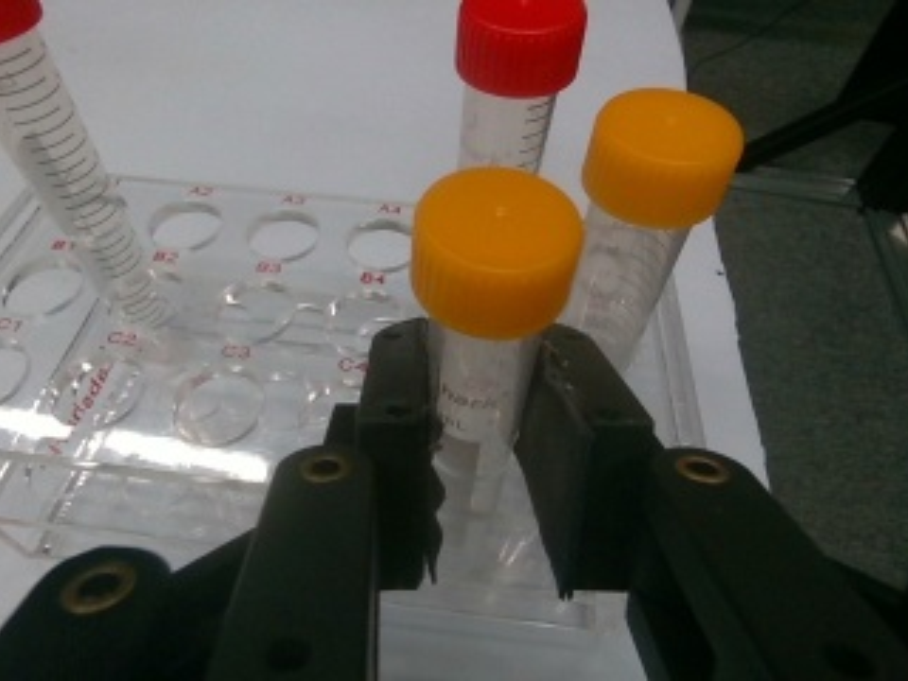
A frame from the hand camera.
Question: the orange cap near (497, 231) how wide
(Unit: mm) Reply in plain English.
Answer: My estimate is 16 millimeters.

